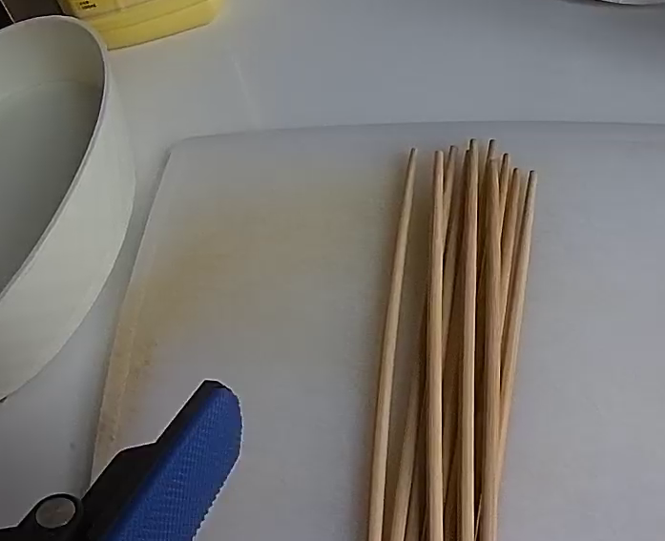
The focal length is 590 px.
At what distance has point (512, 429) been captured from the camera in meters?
0.241

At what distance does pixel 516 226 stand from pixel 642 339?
0.085 m

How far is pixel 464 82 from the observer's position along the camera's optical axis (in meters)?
0.361

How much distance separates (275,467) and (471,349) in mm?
105

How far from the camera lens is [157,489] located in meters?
0.088

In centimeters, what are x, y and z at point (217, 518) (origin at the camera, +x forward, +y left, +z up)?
(25.3, 5.8, -11.3)

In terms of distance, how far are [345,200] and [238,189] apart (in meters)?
0.068

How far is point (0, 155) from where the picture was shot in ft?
1.302

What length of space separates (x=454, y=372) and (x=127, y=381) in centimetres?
17.0

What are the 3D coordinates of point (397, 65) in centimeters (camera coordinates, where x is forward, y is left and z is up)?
(38.1, -4.0, 13.9)

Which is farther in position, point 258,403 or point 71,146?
point 71,146

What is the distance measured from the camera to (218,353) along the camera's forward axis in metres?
0.292

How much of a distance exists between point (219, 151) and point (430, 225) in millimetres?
148

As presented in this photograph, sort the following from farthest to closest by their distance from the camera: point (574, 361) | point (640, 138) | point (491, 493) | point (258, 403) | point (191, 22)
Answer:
point (191, 22) → point (640, 138) → point (258, 403) → point (574, 361) → point (491, 493)

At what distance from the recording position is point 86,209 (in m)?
0.292

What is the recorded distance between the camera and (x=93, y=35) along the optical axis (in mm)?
344

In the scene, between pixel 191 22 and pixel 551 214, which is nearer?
pixel 551 214

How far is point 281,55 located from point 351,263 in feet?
0.635

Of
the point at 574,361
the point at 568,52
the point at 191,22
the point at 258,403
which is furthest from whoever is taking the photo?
the point at 191,22

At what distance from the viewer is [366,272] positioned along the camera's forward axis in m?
0.294

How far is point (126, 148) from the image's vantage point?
346 millimetres

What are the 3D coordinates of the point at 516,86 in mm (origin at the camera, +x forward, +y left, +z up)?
(350, -115, 119)

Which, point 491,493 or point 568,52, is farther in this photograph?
point 568,52
